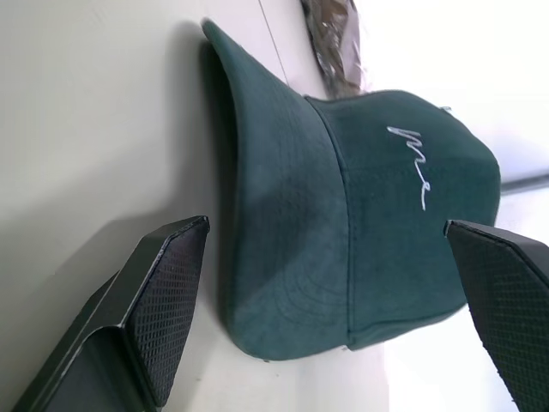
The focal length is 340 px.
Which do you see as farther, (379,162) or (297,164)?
(379,162)

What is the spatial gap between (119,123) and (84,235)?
3.6cm

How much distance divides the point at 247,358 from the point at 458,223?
92mm

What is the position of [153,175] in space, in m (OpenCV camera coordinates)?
(-0.036, -0.009, 0.104)

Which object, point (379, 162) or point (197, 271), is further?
point (379, 162)

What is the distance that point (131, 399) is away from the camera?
2.42 inches

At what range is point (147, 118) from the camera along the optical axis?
0.107 meters

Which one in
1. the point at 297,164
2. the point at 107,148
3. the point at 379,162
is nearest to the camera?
the point at 107,148

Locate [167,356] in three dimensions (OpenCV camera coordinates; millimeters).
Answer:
(-21, 31, 69)

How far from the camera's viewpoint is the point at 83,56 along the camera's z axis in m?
0.089

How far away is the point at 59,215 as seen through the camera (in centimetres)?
7.2

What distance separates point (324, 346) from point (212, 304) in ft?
0.282

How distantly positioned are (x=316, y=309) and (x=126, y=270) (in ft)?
0.357

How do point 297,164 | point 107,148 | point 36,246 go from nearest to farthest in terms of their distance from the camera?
point 36,246 < point 107,148 < point 297,164

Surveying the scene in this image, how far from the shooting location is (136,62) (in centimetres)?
10.8

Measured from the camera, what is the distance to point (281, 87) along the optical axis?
15.3 cm

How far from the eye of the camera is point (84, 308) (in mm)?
60

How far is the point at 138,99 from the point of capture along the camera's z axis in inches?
4.14

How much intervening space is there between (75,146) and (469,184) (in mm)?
208

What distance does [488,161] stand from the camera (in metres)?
0.210

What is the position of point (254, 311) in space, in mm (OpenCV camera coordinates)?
(-6, 38, 121)

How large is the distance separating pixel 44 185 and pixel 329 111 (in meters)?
0.172

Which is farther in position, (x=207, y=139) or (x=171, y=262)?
(x=207, y=139)
